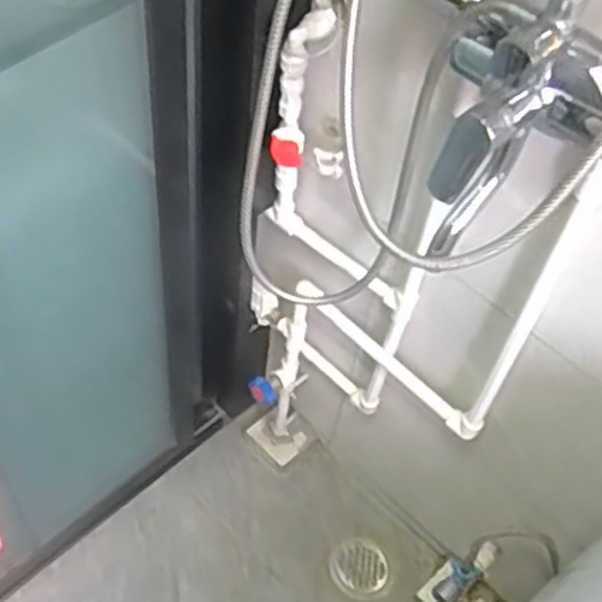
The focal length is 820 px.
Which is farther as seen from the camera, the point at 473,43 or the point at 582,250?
the point at 582,250

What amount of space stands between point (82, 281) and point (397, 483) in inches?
28.87

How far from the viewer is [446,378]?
1212mm

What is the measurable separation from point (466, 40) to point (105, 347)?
2.364ft

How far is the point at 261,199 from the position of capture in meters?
1.164

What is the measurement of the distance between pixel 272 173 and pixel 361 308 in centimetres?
23.2

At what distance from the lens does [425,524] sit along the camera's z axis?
1519mm

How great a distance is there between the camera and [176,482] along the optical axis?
1.534 meters

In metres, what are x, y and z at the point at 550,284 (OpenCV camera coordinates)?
(0.266, -0.014, 0.940)

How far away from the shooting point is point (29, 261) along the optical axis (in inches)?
41.13

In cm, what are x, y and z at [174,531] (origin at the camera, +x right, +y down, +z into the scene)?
(-23.2, 42.2, 144.6)

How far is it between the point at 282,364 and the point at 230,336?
0.355ft

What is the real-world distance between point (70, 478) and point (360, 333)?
562 millimetres

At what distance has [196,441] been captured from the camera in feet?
5.213

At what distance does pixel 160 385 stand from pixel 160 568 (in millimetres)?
325

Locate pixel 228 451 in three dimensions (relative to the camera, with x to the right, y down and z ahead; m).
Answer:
(-0.145, 0.296, 1.576)

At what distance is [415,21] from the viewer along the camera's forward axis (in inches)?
35.64

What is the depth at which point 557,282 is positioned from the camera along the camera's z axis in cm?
93.4

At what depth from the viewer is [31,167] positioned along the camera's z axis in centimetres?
91.5
